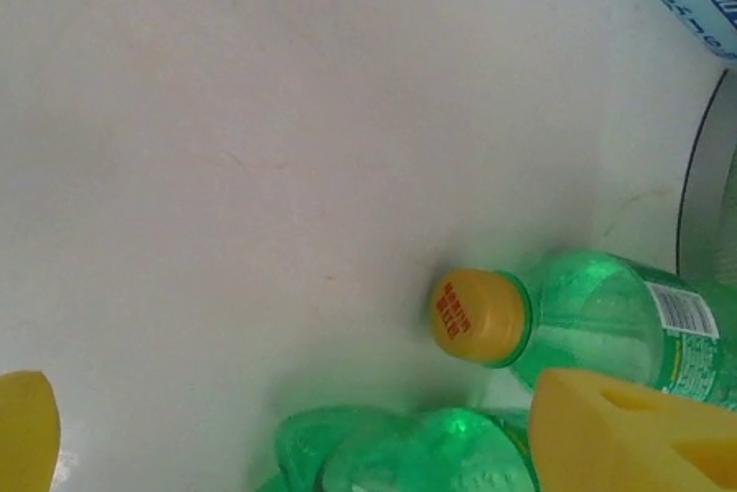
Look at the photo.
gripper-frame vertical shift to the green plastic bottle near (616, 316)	Down 67 mm
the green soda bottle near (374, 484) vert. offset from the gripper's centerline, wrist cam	Down 84 mm
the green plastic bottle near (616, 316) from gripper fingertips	164 mm
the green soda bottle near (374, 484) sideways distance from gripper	Right 23 mm
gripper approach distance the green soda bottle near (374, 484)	52 mm
